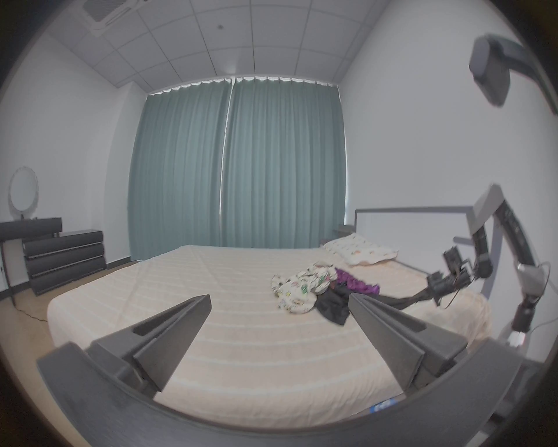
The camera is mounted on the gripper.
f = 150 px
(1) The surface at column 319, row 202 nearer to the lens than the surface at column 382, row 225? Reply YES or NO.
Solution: NO
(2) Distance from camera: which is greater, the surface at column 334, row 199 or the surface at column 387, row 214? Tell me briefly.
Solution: The surface at column 334, row 199 is more distant.
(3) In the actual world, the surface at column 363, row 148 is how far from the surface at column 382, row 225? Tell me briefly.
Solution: Roughly 0.94 meters in a straight line.
